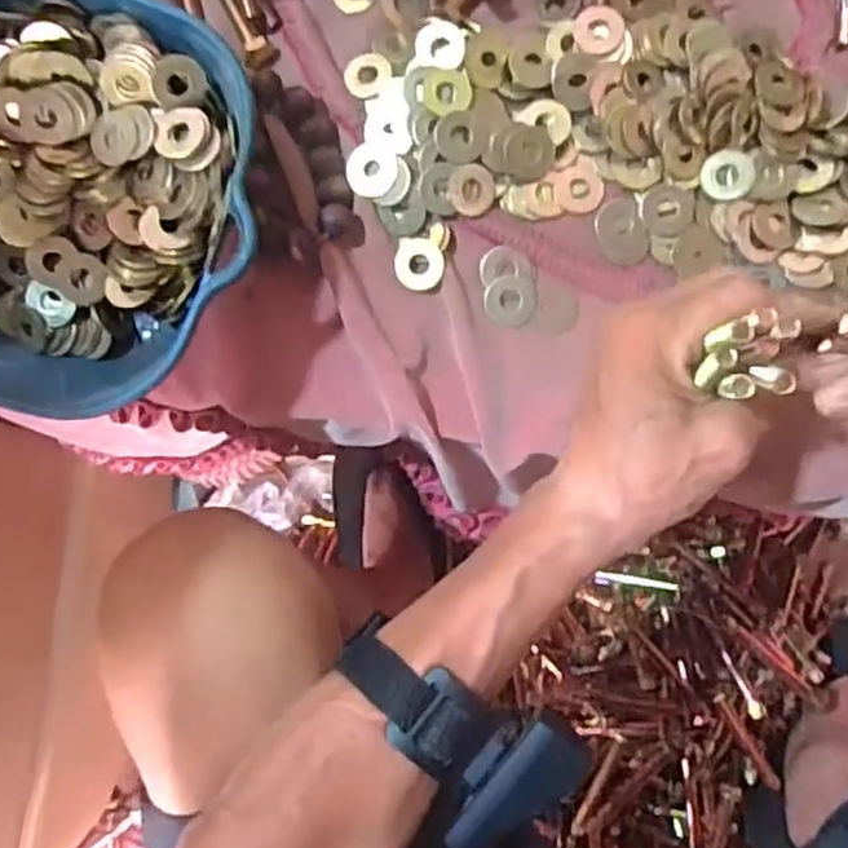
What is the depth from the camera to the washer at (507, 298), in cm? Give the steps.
Edges: (483, 301), (537, 301)
Real span parallel to the image plane: about 2.7 cm
Span in the image = 537 - 483 = 54 px
Focal length: about 820 px
Depth = focal length * real span / span in the image = 820 * 2.7 / 54 = 41.0 cm
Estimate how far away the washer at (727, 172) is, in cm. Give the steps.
Edges: (698, 176), (756, 176)
Real span parallel to the image plane: about 2.8 cm
Span in the image = 756 - 698 = 58 px
Depth = focal length * real span / span in the image = 820 * 2.8 / 58 = 39.6 cm
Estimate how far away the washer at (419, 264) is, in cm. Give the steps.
Edges: (419, 237), (419, 292)
Real span parallel to the image plane: about 2.8 cm
Span in the image = 292 - 237 = 55 px
Depth = focal length * real span / span in the image = 820 * 2.8 / 55 = 41.7 cm
